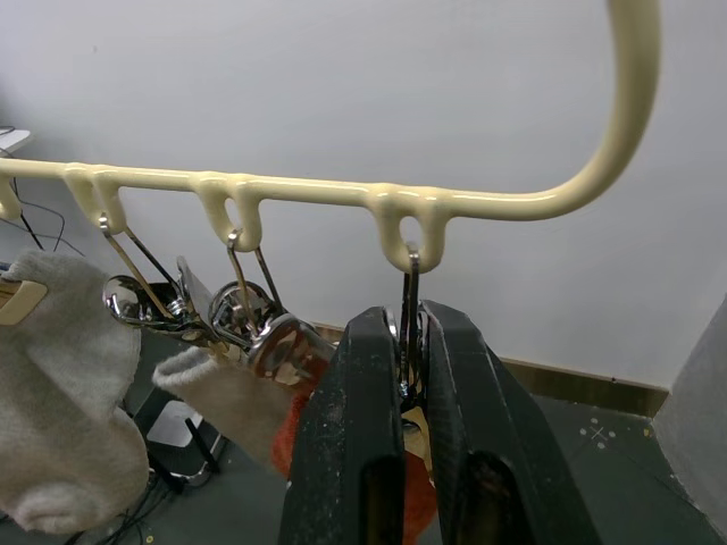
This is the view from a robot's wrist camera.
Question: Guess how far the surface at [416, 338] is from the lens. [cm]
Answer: roughly 9.3 centimetres

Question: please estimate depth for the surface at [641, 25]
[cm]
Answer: roughly 6.5 centimetres

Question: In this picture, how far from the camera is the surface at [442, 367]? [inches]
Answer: roughly 3.0 inches

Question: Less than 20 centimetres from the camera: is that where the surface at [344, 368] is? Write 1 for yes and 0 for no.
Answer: 1

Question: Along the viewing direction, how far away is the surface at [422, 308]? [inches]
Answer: roughly 3.8 inches

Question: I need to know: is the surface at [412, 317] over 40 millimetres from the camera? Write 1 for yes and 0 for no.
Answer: 1

